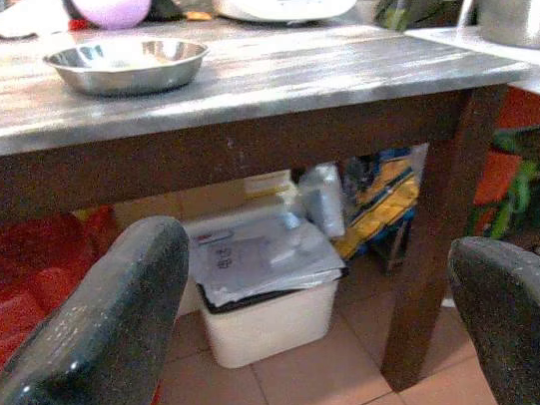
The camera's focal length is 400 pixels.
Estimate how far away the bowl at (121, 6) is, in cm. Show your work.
True size ≈ 12.8 cm
Edge pixels: (75, 6), (150, 6)
Size in the image = 150 - 75 = 75 px
Depth = focal length * true size / size in the image = 400 * 12.8 / 75 = 68.3 cm
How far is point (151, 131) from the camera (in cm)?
35.4
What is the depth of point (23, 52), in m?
0.581
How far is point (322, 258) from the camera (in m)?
0.909
